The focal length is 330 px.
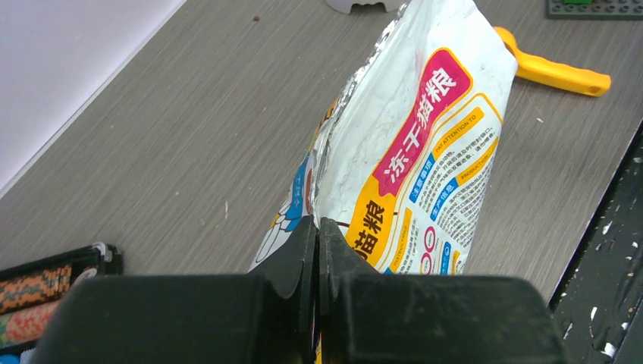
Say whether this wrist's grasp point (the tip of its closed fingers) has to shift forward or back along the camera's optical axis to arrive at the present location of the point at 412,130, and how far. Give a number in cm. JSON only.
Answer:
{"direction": "forward", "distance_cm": 4.3}

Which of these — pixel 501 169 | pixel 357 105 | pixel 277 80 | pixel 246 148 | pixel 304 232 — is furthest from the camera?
pixel 277 80

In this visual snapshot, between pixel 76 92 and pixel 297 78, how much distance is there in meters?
0.378

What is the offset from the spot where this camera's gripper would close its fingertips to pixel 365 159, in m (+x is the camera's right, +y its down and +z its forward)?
(0.027, -0.031, 0.026)

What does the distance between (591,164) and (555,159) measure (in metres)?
0.039

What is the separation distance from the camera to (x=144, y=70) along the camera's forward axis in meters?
0.552

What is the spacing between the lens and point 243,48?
0.532 metres

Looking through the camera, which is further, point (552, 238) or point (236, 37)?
point (236, 37)

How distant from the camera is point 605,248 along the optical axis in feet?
1.154

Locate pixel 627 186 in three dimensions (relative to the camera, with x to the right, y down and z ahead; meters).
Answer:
(0.349, 0.004, 0.369)

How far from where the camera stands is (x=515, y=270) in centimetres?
35.9

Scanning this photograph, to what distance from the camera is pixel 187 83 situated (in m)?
0.527

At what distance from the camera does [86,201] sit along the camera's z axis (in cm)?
48.2

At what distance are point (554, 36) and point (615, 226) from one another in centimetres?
26.8

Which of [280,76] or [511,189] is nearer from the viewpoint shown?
[511,189]

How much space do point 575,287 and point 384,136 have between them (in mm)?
317

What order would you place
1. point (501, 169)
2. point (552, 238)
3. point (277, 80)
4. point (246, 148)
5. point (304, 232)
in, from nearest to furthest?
point (304, 232), point (552, 238), point (501, 169), point (246, 148), point (277, 80)

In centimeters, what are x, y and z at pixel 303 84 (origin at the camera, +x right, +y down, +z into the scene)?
(-2.6, -14.7, 48.9)

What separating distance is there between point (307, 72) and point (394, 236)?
1.209 feet

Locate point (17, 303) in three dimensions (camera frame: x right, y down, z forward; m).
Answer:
(-0.377, 0.150, 0.404)

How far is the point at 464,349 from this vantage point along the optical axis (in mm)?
29

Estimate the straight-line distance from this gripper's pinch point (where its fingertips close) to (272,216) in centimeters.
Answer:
28.5

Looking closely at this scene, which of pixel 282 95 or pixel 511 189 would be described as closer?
pixel 511 189

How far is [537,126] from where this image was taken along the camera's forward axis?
410mm

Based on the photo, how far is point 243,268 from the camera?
16.15 inches

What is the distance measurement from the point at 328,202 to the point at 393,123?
2.42 inches

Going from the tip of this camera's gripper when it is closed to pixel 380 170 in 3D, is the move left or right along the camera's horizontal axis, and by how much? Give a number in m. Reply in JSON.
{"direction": "right", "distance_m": 0.036}
